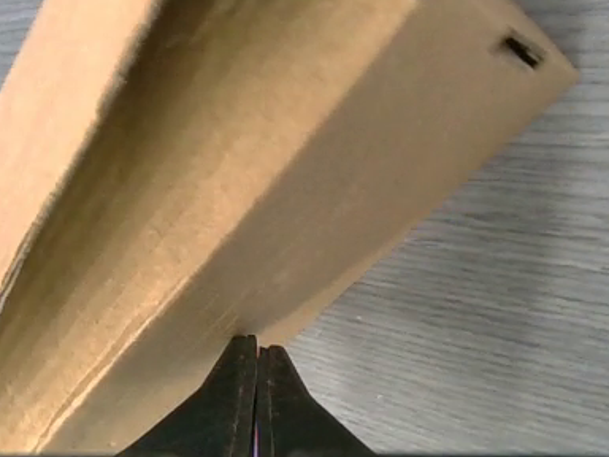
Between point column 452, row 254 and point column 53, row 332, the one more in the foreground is point column 53, row 332.
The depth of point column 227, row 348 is 0.14 m.
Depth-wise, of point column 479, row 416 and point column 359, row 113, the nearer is point column 359, row 113.
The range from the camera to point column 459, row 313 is 0.16 m.
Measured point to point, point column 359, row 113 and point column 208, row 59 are 0.02 m apart.
